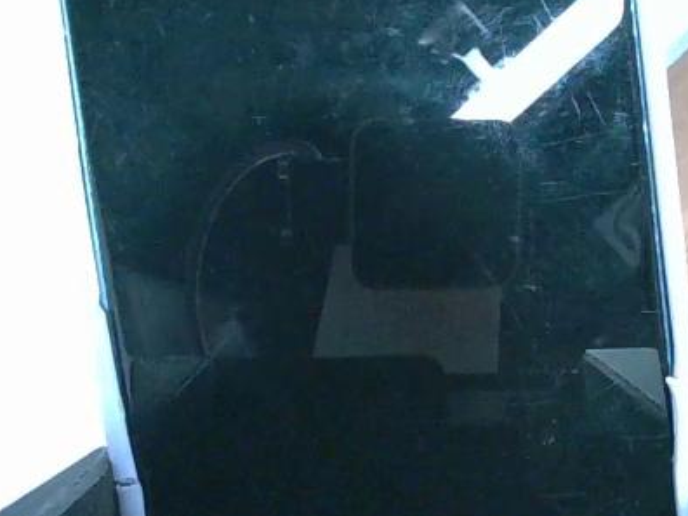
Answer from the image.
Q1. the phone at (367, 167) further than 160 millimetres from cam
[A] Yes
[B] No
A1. B

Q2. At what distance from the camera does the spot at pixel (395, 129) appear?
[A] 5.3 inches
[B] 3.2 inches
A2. B

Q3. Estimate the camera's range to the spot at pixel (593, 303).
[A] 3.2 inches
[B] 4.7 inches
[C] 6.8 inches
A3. A

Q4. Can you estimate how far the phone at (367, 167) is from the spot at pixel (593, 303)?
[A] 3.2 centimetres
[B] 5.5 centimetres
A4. A

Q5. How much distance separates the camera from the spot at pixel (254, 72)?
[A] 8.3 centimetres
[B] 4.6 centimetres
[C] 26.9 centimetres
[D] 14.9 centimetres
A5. A

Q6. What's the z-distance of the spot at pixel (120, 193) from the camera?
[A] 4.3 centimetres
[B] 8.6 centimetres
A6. B

